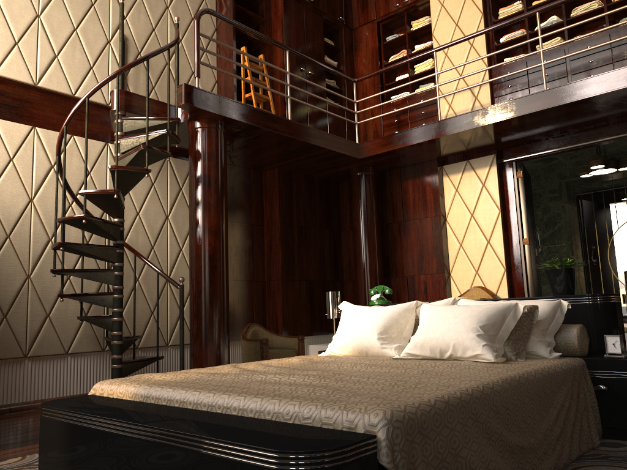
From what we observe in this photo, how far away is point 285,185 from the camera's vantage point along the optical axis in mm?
5960

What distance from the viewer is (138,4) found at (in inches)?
201

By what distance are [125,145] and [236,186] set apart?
1742mm

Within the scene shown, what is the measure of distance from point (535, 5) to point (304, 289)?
3.77 metres

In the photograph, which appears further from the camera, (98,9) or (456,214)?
(456,214)

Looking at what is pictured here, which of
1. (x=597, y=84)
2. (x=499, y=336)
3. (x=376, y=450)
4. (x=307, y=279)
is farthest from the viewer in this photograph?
(x=307, y=279)

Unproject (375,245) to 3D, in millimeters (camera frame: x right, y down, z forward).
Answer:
(675, 110, 5901)

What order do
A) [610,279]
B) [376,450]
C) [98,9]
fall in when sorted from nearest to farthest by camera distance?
[376,450] < [98,9] < [610,279]

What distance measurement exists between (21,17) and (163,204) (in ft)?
6.09

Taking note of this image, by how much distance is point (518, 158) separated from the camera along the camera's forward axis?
543 centimetres

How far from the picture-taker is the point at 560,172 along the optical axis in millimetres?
6584

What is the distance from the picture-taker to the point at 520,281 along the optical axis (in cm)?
534

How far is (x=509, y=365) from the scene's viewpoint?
7.17ft

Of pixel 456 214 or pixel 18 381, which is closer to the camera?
pixel 18 381

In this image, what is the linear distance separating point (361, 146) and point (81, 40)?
2796 mm

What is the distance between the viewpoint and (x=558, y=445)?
79.9 inches

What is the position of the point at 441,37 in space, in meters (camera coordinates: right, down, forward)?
(1.42, -2.19, 6.00)

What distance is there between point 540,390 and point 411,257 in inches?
155

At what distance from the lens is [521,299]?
9.76 ft

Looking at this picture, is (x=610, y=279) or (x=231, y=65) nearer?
(x=231, y=65)

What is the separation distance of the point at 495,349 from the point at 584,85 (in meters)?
2.89

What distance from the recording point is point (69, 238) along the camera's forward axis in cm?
434

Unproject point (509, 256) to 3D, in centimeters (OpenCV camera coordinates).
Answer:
(196, 21, 543)
